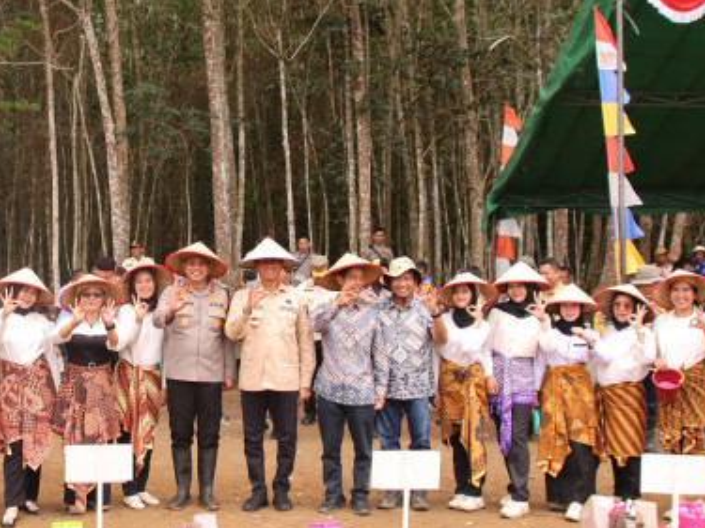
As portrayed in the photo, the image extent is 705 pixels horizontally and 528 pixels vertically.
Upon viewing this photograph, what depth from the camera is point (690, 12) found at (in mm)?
7907

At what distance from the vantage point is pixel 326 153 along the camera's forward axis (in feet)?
64.1

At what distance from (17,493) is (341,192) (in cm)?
1473

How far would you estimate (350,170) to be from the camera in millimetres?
14196

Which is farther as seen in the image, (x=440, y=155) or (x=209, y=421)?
(x=440, y=155)

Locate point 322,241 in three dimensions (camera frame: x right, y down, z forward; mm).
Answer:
(-664, -493, 20795)

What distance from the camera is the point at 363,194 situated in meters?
12.3

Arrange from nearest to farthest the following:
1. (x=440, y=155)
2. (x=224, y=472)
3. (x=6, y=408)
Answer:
(x=6, y=408), (x=224, y=472), (x=440, y=155)

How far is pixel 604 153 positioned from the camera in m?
10.3

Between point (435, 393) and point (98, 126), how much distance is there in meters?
15.1

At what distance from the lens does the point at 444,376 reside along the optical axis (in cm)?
596

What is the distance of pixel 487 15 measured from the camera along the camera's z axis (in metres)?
14.6

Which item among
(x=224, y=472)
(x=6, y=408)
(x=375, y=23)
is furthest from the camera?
(x=375, y=23)

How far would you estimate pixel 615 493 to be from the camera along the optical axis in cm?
582

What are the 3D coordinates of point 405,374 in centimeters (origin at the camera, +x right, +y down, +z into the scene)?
(29, 64, 569)

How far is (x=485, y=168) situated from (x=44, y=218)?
387 inches

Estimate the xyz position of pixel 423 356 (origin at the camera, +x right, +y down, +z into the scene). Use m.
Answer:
(0.41, 0.53, 5.73)

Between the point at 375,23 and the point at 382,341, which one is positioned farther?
the point at 375,23

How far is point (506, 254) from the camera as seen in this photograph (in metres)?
9.81

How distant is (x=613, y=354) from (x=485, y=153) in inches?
517

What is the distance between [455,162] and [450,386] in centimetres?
1217

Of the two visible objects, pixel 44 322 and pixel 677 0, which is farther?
pixel 677 0

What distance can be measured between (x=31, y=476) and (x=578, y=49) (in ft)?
18.5
